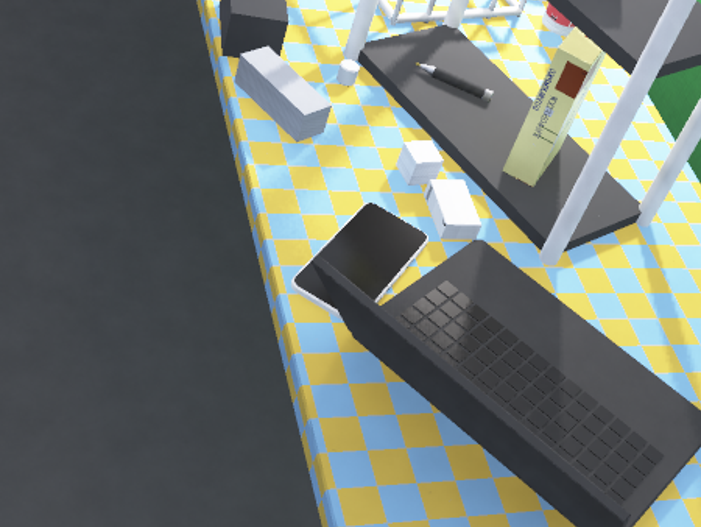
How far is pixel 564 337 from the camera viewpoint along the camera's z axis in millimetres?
1145

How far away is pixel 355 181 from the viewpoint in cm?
124.7

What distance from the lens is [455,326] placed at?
3.666ft

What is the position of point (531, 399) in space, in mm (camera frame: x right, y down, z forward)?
(164, 124, 1077)

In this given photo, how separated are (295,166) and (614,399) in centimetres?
40.2

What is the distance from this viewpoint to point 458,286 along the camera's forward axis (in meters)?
1.158

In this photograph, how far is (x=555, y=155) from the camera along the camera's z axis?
133.5 centimetres

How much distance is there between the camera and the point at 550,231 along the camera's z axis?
1.245m

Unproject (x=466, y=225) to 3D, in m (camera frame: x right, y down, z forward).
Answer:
(0.118, -0.039, 1.210)

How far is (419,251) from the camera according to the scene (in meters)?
1.189

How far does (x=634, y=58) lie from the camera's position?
107.7cm

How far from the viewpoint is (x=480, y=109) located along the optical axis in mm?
1365

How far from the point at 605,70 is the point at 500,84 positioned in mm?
191

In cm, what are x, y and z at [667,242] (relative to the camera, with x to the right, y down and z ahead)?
(35.1, -2.3, 130.9)
